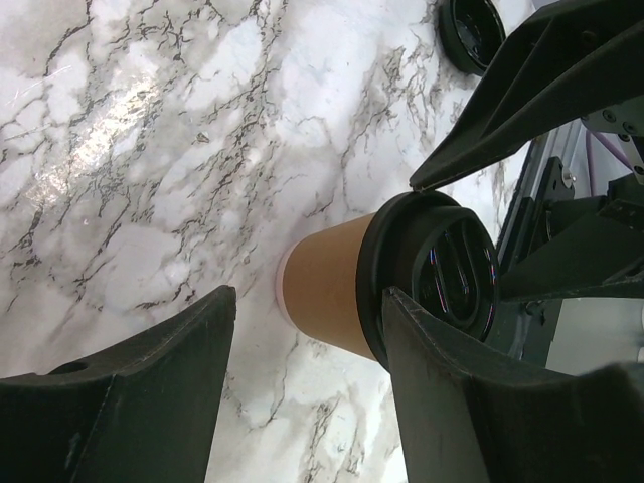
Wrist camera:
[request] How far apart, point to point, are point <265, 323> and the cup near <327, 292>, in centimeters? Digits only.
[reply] 6.3
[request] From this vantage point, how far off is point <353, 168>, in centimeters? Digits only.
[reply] 28.3
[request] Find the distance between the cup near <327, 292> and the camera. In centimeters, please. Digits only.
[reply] 18.3
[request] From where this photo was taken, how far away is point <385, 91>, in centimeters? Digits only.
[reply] 31.2
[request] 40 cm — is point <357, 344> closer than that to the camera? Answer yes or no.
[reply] Yes.
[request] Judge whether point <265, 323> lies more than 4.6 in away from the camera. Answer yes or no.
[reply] Yes.
